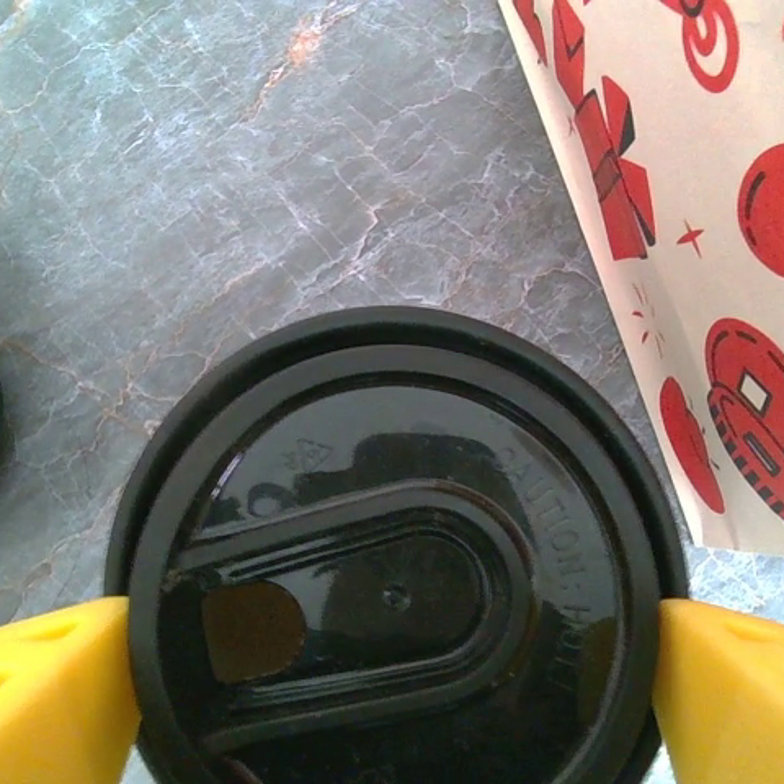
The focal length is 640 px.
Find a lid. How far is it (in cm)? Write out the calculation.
Pixel: (394, 556)
Edges: (111, 546), (678, 546)
Size in the image = 678 - 111 = 567 px
Actual size ~ 8.0 cm
Distance = focal length * actual size / size in the image = 640 * 8.0 / 567 = 9.0 cm
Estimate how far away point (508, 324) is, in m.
0.217
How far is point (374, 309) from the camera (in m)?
0.094
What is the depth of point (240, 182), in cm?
23.0
